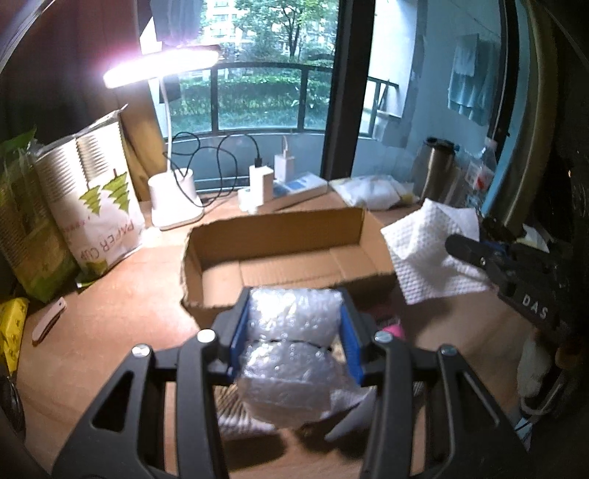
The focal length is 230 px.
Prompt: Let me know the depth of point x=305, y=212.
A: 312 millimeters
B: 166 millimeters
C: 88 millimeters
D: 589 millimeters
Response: A

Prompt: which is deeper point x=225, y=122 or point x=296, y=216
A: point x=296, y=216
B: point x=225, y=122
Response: B

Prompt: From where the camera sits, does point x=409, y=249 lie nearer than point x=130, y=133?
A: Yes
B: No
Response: A

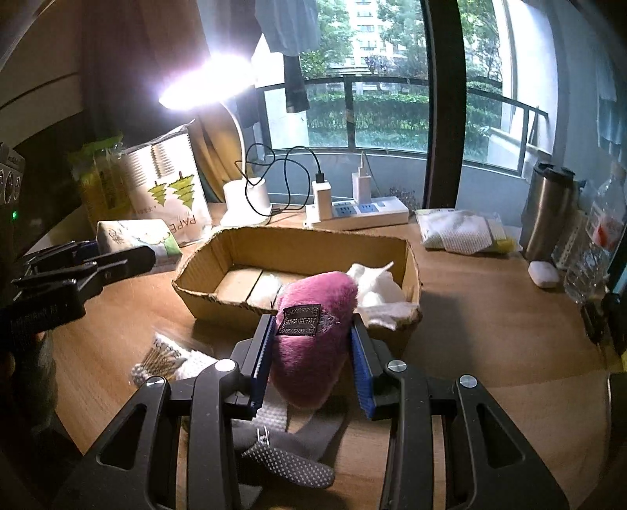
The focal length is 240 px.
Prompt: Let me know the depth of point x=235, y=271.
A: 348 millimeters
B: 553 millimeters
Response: A

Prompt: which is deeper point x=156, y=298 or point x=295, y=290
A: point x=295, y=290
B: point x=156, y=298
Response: B

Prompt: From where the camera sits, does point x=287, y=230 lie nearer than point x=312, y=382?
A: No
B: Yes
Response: A

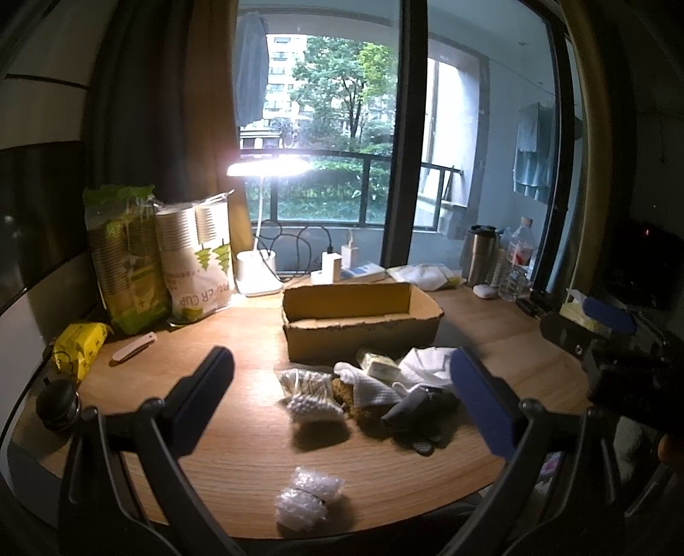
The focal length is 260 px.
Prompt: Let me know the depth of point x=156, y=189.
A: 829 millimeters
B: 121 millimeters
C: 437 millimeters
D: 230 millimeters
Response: C

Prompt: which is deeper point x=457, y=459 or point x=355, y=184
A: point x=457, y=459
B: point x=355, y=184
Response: B

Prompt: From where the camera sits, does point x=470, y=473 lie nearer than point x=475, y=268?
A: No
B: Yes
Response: B

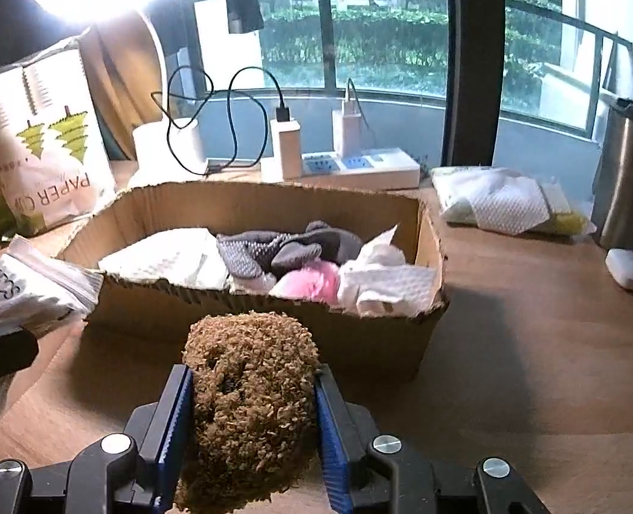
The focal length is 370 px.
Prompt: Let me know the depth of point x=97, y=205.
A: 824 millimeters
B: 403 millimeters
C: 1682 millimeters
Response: B

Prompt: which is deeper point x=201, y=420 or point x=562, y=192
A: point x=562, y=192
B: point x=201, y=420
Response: A

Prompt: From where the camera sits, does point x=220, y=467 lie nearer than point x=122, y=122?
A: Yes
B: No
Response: A

